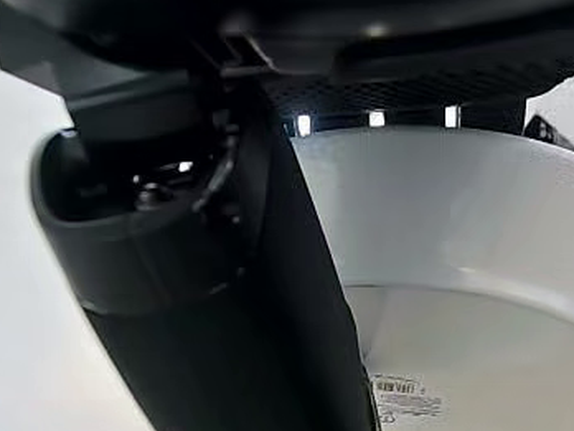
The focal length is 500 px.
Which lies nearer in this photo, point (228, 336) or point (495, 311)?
point (228, 336)

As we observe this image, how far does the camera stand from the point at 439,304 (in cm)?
11.0

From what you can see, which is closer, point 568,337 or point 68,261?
point 68,261

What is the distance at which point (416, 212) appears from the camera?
11.3 centimetres

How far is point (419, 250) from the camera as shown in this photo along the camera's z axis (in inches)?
4.33

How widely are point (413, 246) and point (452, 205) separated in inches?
0.53

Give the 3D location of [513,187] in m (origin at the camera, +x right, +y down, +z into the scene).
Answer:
(0.053, -0.007, 0.112)

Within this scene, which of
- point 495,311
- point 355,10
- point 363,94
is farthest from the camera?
point 495,311

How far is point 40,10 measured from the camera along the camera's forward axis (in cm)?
5.1

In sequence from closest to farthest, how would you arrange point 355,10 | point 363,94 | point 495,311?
1. point 355,10
2. point 363,94
3. point 495,311

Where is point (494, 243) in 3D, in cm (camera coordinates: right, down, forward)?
(4.7, 0.6, 10.9)

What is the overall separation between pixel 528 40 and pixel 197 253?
0.042 metres

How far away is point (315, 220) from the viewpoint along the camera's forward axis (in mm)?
70

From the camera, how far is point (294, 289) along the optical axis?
0.062m

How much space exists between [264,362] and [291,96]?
0.133ft

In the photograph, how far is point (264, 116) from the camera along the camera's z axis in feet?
0.202

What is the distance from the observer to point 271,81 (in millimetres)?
69

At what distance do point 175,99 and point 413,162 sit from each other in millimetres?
75

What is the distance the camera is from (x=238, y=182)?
0.183ft

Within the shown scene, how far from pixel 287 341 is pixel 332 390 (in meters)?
0.013

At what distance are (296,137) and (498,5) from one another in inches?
3.15

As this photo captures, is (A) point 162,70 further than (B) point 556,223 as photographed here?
No

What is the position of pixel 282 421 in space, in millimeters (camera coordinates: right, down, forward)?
(0, 28, 67)
